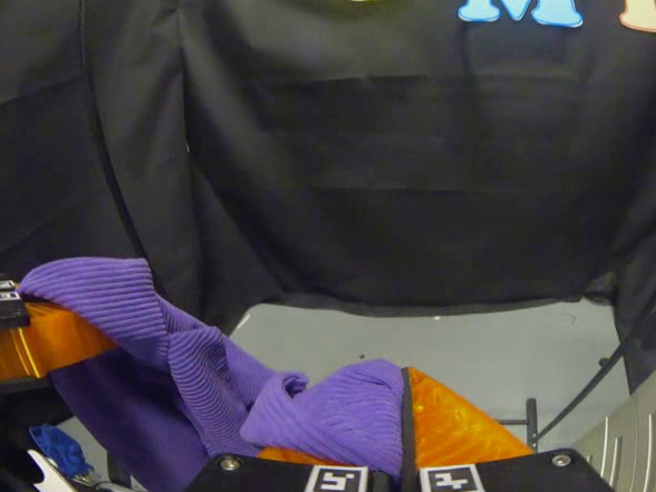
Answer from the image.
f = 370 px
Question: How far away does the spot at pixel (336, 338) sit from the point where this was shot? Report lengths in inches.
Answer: 45.0

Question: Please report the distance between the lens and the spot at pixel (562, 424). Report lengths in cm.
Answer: 71.0

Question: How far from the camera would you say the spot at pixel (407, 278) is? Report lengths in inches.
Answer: 47.0

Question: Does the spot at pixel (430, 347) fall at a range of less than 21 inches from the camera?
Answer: no

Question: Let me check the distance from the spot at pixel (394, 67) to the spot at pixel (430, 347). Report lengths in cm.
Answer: 95.3

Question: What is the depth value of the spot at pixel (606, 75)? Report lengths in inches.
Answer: 25.8

